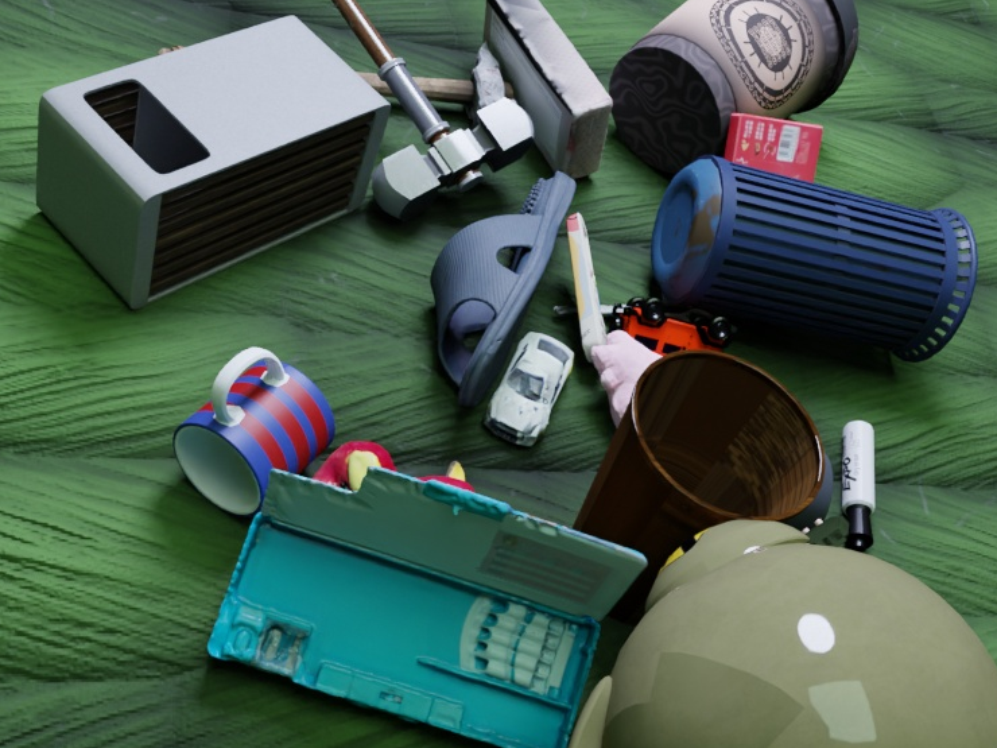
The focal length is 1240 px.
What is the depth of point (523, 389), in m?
0.936
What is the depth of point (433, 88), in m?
1.075
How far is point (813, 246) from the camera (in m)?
0.999
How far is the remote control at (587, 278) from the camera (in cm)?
101.0
